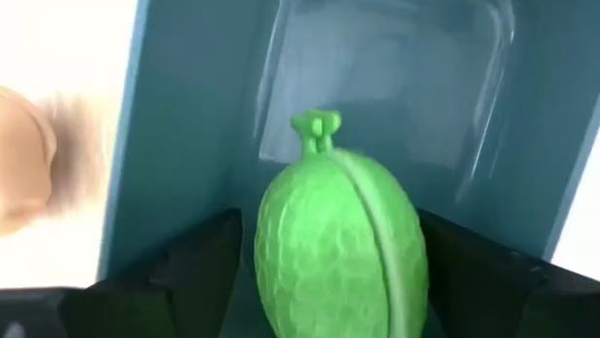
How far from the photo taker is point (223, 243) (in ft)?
0.285

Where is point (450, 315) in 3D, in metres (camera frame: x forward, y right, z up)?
(0.082, 0.039, -0.038)

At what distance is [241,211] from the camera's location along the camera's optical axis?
118mm

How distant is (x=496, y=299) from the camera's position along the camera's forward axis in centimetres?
6.6

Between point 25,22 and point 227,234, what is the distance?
4.74 inches

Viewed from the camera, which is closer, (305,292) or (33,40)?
(305,292)

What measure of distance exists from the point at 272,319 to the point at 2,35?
0.150 metres

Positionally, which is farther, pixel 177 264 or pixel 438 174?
pixel 438 174

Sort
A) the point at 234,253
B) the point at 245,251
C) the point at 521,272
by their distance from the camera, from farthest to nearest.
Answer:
the point at 245,251 > the point at 234,253 > the point at 521,272

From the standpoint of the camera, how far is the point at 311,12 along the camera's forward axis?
0.353 ft

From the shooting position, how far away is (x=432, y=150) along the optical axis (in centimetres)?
11.0

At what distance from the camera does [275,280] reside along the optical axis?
3.17 inches

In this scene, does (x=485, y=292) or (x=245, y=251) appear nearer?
(x=485, y=292)

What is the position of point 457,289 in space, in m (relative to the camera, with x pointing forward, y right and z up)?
(0.079, 0.040, -0.030)

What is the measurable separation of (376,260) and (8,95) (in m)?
0.128

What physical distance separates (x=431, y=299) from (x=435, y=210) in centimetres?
3.2

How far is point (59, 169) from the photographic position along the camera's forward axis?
0.419 feet

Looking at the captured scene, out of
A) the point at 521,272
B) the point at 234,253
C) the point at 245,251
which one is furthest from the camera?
the point at 245,251

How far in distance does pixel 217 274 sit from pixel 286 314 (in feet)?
0.068

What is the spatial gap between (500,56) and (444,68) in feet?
0.061

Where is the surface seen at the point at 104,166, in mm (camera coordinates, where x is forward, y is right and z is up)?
(126, -79, 1)

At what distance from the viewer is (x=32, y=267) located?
0.134 metres

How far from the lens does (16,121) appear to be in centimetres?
10.1
